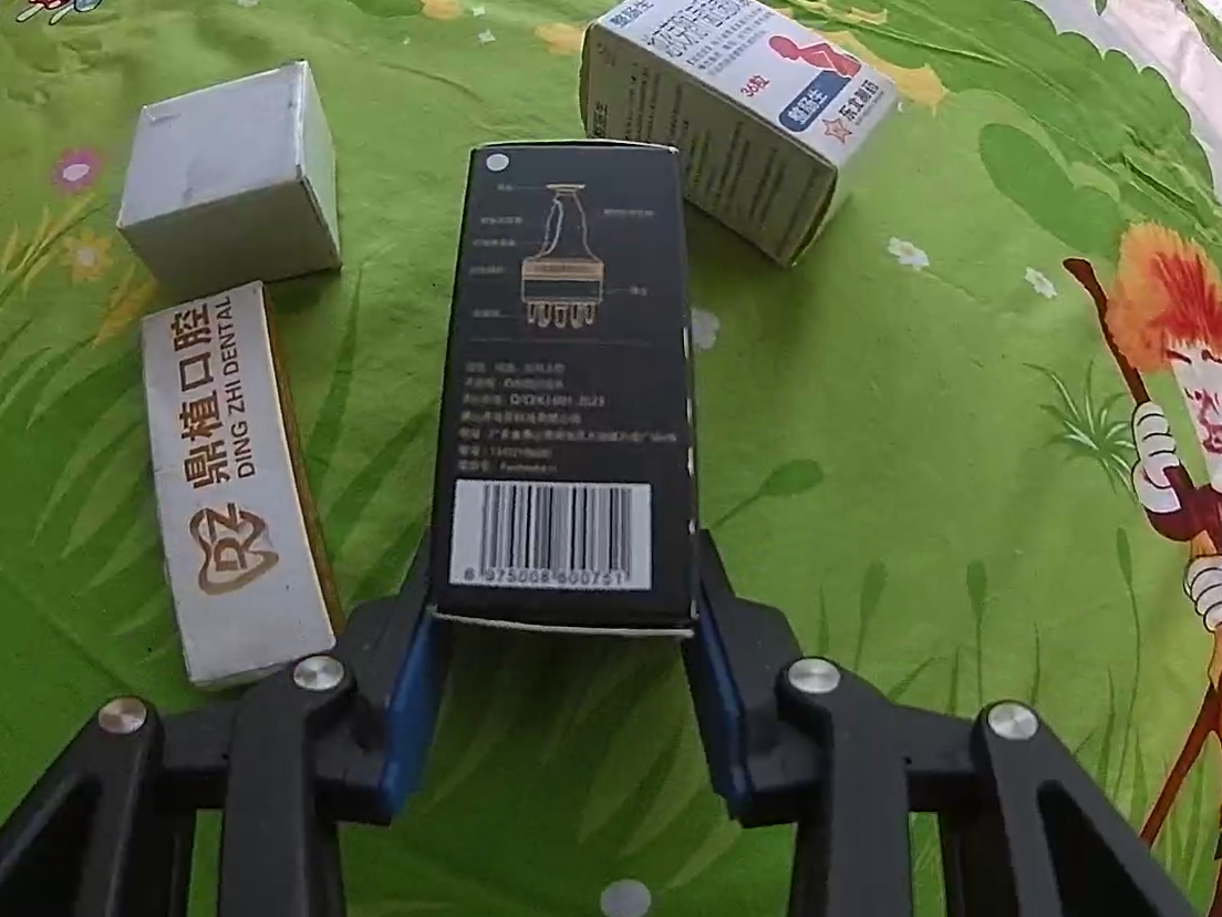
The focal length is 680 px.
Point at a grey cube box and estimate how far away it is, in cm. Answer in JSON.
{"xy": [239, 178], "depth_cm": 12.5}
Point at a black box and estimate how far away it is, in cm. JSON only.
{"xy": [571, 389], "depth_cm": 10.2}
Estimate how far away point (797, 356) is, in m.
0.156
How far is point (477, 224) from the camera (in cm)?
11.3
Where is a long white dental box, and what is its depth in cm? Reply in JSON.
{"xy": [239, 488], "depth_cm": 11.6}
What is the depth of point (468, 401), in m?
0.100
